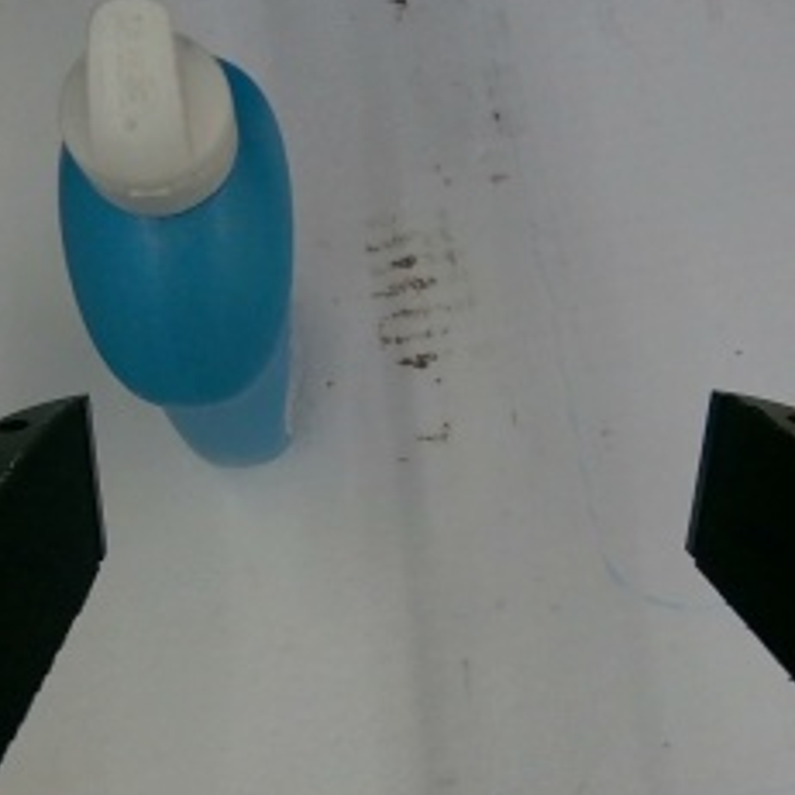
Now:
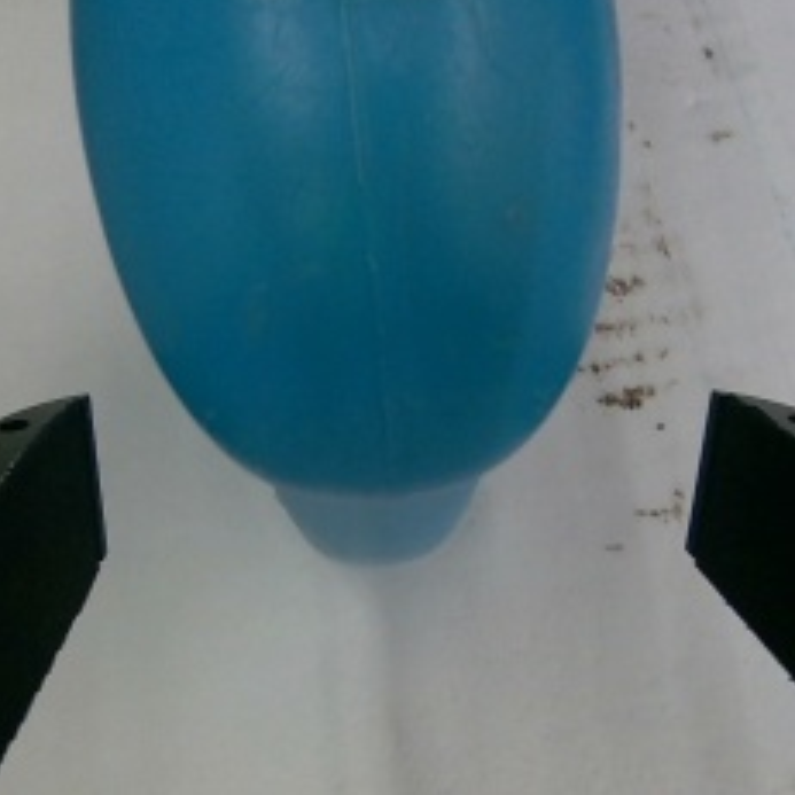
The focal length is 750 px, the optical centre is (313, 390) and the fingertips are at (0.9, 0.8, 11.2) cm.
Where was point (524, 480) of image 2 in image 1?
[346, 414]
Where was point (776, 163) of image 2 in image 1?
[534, 200]
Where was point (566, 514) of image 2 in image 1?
[372, 438]
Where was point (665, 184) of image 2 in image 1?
[457, 211]
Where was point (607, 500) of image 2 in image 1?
[399, 428]
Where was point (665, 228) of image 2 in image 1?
[455, 244]
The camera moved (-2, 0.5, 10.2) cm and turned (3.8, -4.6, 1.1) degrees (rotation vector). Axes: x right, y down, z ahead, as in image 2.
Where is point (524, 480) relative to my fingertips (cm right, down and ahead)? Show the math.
Same point in image 1: (346, 414)
Lens distortion: small
With the camera's turn undone = (346, 414) rotated by (-3.8, 4.6, -1.1) degrees = (408, 463)
Disparity in x = 408 - 524 = -116 px
Pixels from centre = 408 - 313 = 95 px
Depth = (focal length × move right - pixels from centre × move ahead) / disparity = (750 × (-2) - 95 × 10.2) / (-116) = (-1500 - 969) / (-116) = -2469 / (-116) = 21.3 cm
Right of the camera = (x - centre x) × depth / focal length = (524 - 313) × 21.3 / 750 = 6.0 cm
Down from the camera = (y - centre y) × depth / focal length = (480 - 390) × 21.3 / 750 = 2.6 cm
Offset = (right, down, depth) - fingertips = (6.0, 2.6, 21.3) - (0.9, 0.8, 11.2) = (5.1, 1.8, 10.1) cm
Between the fingers? no
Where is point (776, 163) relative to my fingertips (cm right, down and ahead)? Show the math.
Same point in image 1: (534, 200)
Lens distortion: small
With the camera's turn undone = (534, 200) rotated by (-3.8, 4.6, -1.1) degrees = (594, 243)
Disparity in x = 594 - 776 = -182 px
Pixels from centre = 594 - 313 = 281 px
Depth = (focal length × move right - pixels from centre × move ahead) / disparity = (750 × (-2) - 281 × 10.2) / (-182) = (-1500 - 2866.2) / (-182) = -4366.2 / (-182) = 24.0 cm
Right of the camera ≈ 15.0 cm
Down from the camera ≈ -7.4 cm
Offset = (right, down, depth) - fingertips = (15.0, -7.4, 24.0) - (0.9, 0.8, 11.2) = (14.1, -8.2, 12.8) cm
Between the fingers? no
